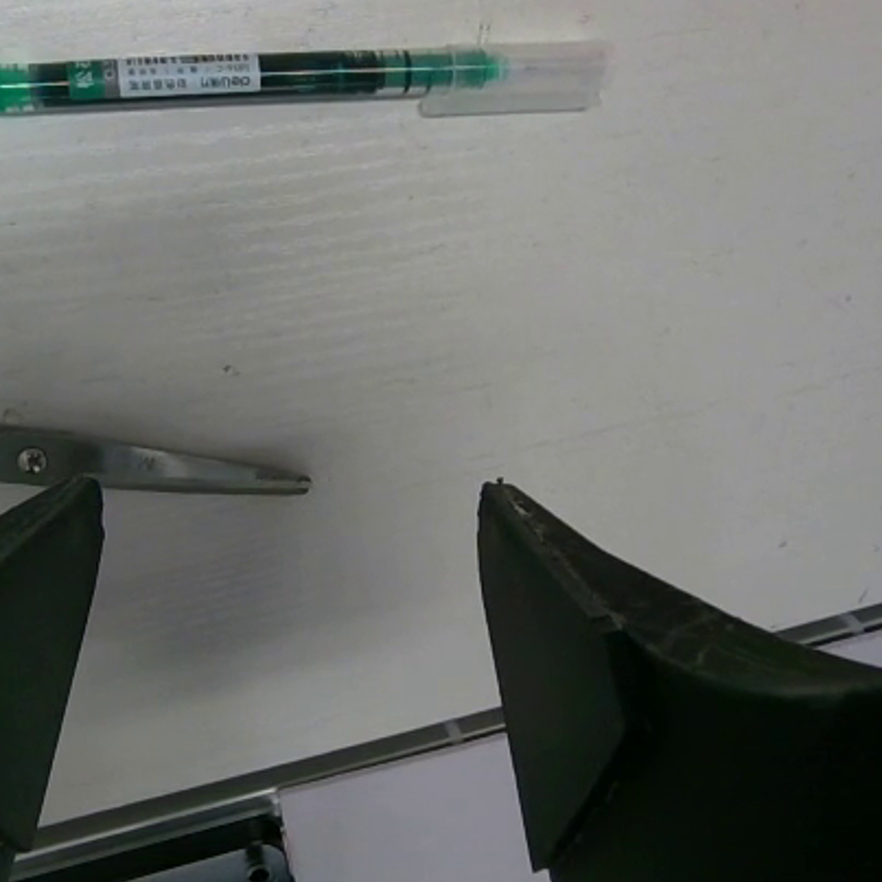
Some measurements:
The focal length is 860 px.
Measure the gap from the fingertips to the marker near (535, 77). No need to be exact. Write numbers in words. One hundred twenty-four millimetres.
